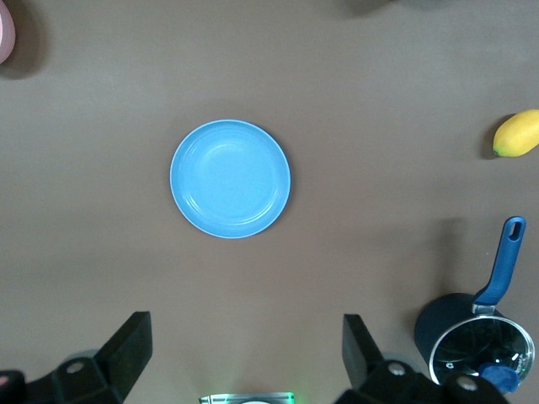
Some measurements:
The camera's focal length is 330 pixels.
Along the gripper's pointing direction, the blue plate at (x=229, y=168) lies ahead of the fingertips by 0.400 m.
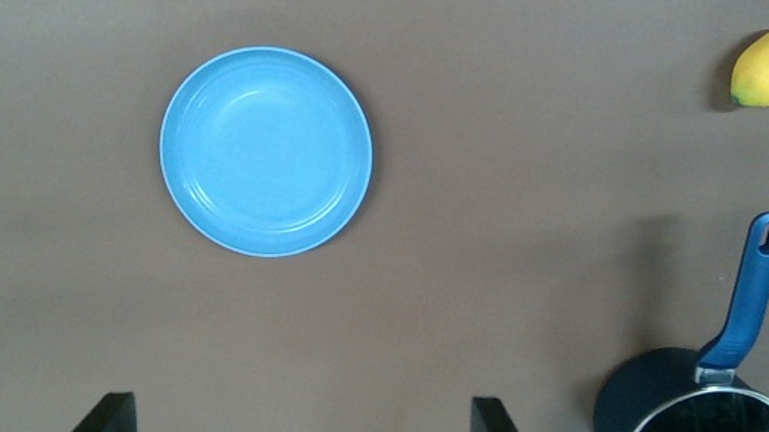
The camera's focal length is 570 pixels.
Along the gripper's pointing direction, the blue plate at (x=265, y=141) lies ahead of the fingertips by 0.396 m.
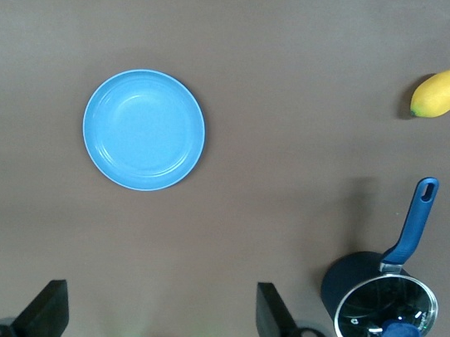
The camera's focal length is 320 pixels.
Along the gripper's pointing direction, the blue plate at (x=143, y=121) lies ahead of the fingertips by 0.389 m.
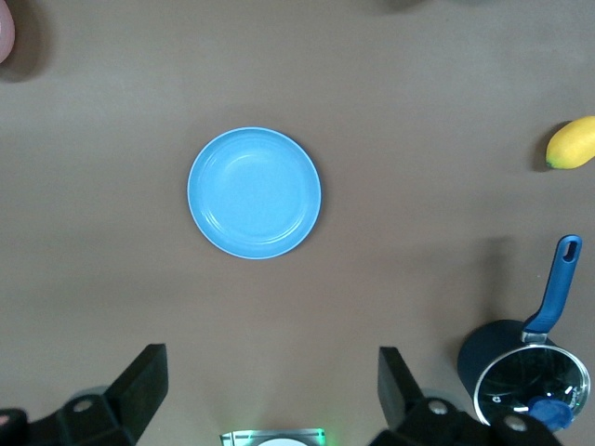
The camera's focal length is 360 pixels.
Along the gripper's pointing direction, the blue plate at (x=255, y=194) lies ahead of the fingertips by 0.401 m.
